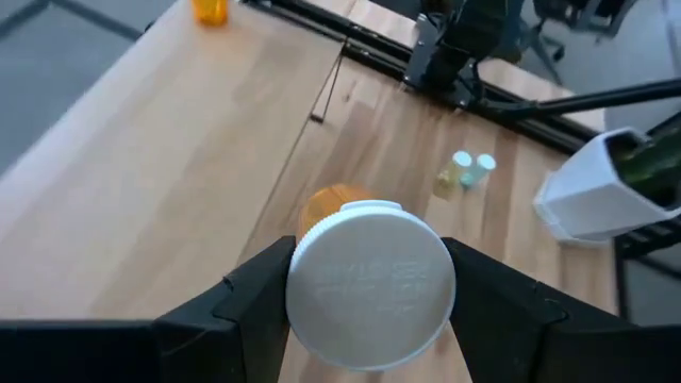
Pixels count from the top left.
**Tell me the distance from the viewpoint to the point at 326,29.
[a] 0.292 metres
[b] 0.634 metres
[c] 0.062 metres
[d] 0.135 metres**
[b] 0.634 metres

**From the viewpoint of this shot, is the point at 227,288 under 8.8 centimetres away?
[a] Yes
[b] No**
[a] Yes

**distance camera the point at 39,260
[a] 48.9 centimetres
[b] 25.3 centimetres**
[b] 25.3 centimetres

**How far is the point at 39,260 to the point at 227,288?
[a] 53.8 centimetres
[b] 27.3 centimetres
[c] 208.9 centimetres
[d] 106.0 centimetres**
[b] 27.3 centimetres

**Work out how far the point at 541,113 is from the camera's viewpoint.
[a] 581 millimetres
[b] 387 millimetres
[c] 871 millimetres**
[a] 581 millimetres

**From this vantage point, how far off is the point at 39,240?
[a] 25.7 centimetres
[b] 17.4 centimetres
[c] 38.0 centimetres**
[a] 25.7 centimetres

